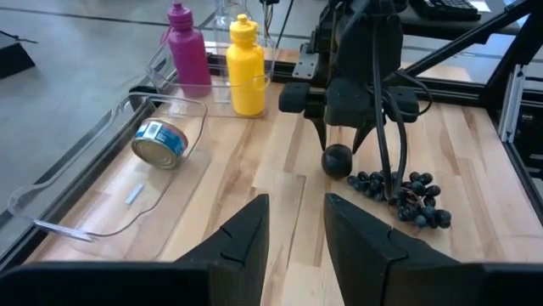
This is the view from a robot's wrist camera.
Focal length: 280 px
please estimate depth for point (x=363, y=278)
(in centimeters)

7.3cm.

quick check: point (x=206, y=65) or point (x=127, y=80) closer to cam?

The nearer one is point (x=206, y=65).

What's the camera depth reading for point (x=108, y=76)? (in centimeters)

About 237.7cm from the camera.

Depth reading at point (x=415, y=145)? (in centimeters)

Point (x=415, y=145) sits about 53.1cm away.

camera distance: point (x=67, y=245) less than point (x=30, y=175)? Yes or no?

Yes.

Find the distance between point (x=30, y=175) and point (x=206, y=65). (in centimeters)

Looks like 165.1cm.

what is distance between point (x=67, y=245) and point (x=415, y=145)
(in centimeters)

Estimated: 61.0cm.

Taking depth into account, what's the distance between point (x=108, y=76) and point (x=127, y=80)? (in centimeters)

roughly 21.8cm

